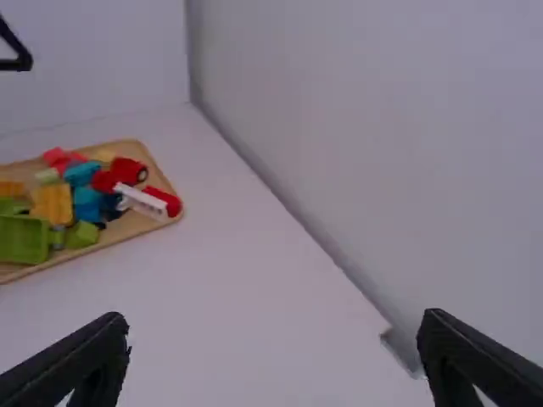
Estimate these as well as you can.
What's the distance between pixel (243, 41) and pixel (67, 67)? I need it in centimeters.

37.5 cm.

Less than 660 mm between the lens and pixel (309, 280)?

Yes.

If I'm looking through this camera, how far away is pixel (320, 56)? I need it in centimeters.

47.8 cm.

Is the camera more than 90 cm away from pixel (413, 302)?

No.

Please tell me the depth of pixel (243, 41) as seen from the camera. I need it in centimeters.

62.9 cm.

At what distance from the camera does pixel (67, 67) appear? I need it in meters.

0.682 m.

